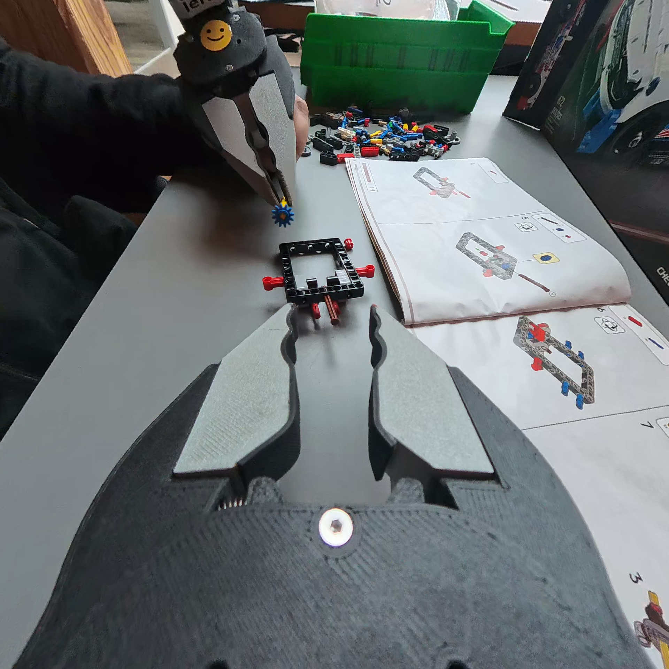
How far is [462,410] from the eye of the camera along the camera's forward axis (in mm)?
77

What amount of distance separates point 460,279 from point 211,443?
0.745ft

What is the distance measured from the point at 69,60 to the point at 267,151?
2.503 feet

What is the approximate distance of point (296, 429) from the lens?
0.259ft

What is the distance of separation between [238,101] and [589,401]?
35.2 cm

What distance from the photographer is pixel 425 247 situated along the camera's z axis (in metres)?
0.26

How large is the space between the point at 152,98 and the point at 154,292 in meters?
0.22

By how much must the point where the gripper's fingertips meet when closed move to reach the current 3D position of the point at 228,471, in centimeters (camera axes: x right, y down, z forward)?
(-2.3, 4.5, -9.0)

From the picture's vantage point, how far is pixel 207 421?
7.4 centimetres

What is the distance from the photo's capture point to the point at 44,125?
0.922ft

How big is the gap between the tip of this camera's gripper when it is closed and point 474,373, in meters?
0.11

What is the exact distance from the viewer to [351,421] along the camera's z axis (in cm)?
17.3

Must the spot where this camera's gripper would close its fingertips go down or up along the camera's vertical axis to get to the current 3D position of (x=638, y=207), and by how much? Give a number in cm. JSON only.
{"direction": "up", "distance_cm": 11.0}

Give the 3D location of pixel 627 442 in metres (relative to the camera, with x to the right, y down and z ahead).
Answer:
(0.173, 0.064, 0.166)

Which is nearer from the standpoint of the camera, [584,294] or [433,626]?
[433,626]

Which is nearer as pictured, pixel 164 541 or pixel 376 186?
pixel 164 541

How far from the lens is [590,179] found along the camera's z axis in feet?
1.09

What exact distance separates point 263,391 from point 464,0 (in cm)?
111.1

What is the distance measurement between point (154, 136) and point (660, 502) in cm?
50.3

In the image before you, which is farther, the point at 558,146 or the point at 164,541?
the point at 558,146

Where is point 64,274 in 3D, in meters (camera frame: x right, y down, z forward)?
(-0.226, -0.051, 0.235)

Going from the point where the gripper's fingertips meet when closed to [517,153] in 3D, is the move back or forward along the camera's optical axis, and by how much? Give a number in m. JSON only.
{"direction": "forward", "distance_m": 0.236}

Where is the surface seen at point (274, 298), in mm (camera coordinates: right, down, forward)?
(-49, -30, 228)

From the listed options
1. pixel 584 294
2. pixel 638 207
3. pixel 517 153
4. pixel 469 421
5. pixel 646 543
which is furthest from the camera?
pixel 517 153

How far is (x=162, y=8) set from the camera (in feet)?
10.08

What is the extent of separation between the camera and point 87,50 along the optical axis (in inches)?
24.49

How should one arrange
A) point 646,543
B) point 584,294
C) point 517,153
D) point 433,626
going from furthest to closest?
point 517,153
point 584,294
point 646,543
point 433,626
